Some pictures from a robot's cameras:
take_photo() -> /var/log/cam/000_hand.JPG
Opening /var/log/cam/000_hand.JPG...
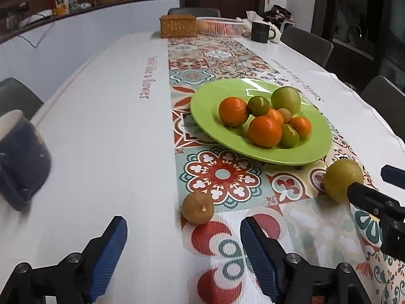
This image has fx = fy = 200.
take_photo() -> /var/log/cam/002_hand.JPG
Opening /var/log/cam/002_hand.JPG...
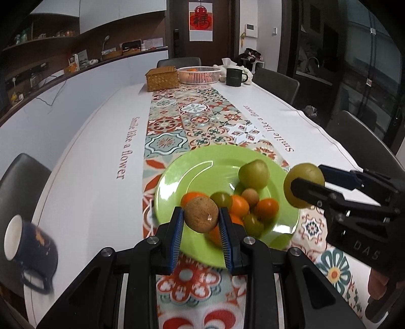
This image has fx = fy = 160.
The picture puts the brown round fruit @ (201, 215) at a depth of 10.7 cm.
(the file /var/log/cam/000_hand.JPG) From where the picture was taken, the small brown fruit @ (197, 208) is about 15.7 cm away.
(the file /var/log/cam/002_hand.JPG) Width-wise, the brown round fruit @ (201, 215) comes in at 2.6 cm.
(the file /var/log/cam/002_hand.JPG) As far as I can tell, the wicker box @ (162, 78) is 64.2 cm from the camera.
